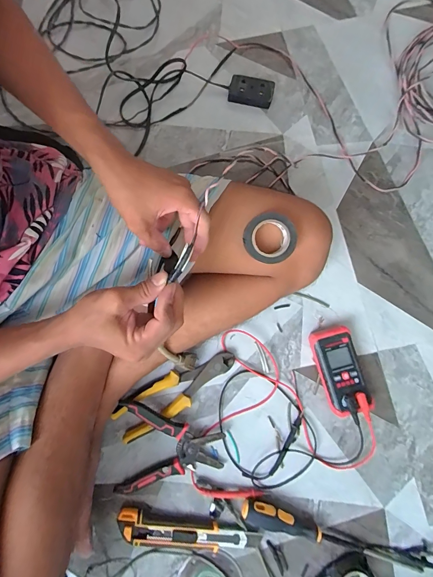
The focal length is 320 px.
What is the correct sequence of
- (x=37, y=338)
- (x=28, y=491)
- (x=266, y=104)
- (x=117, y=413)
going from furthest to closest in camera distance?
(x=266, y=104)
(x=117, y=413)
(x=28, y=491)
(x=37, y=338)

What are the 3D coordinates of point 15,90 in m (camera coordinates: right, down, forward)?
(-0.200, -0.197, 0.277)

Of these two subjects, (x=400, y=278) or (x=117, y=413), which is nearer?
(x=117, y=413)

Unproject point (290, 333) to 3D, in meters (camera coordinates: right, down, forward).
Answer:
(0.114, 0.067, 0.534)

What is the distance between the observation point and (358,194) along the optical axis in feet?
1.850

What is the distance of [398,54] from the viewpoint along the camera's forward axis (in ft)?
1.928

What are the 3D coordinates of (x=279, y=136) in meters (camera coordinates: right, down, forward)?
(0.113, -0.277, 0.560)

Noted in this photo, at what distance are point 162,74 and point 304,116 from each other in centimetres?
27.1

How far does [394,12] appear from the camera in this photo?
598mm

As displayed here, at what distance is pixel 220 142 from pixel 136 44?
10.21 inches

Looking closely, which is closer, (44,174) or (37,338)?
(37,338)

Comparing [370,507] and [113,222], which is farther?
[370,507]

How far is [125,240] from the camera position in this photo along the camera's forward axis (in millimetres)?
379

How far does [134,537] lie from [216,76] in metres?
0.742

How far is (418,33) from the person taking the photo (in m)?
0.590

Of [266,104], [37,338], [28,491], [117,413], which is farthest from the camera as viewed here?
[266,104]

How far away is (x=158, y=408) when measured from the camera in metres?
0.512

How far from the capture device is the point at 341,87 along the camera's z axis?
0.576 meters

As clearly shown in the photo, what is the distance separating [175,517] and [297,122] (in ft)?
2.172

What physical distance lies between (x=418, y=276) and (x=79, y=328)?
1.741 ft

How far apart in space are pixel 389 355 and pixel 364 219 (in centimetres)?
22.1

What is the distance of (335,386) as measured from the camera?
51.0 cm

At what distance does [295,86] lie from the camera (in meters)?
0.570
